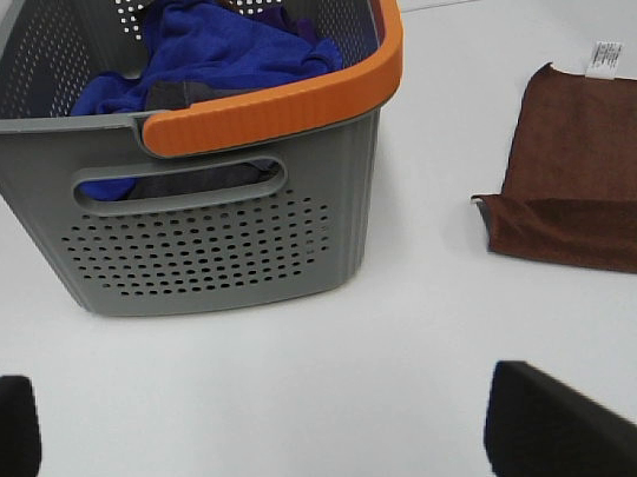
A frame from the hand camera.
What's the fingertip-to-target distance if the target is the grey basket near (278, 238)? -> Looks like 261 millimeters.
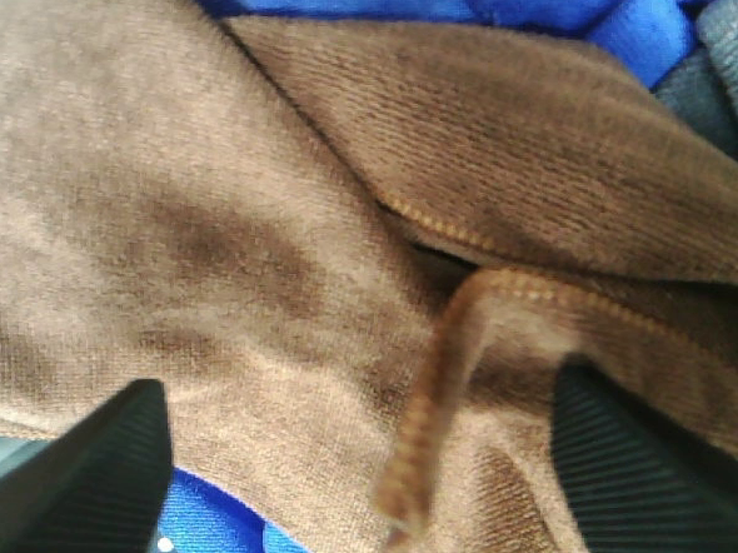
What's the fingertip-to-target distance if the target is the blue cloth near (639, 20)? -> Looks like 93 millimeters.
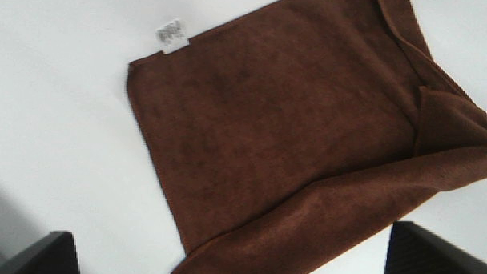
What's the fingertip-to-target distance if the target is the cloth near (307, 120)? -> Looks like 270 millimeters.
